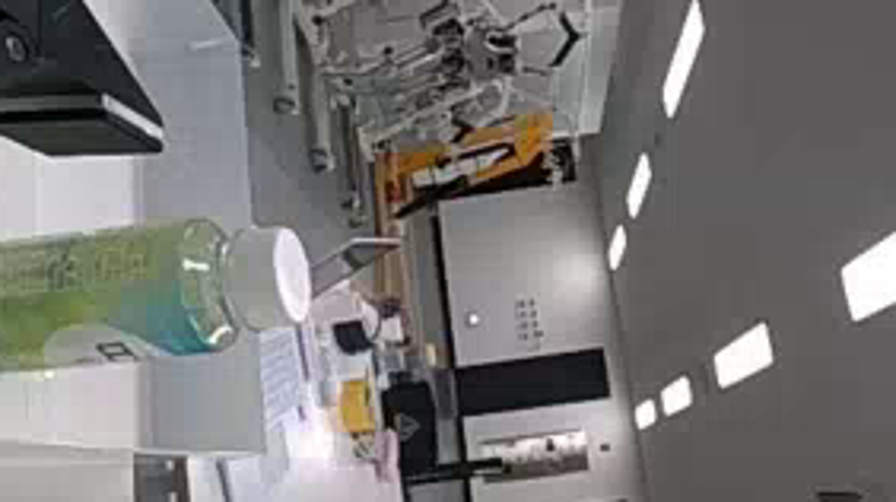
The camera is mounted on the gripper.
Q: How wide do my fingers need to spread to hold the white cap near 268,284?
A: 3.6 centimeters
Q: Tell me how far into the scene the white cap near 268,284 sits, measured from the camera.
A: 27.8 centimeters
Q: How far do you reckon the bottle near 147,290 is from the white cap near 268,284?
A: 4.5 centimeters
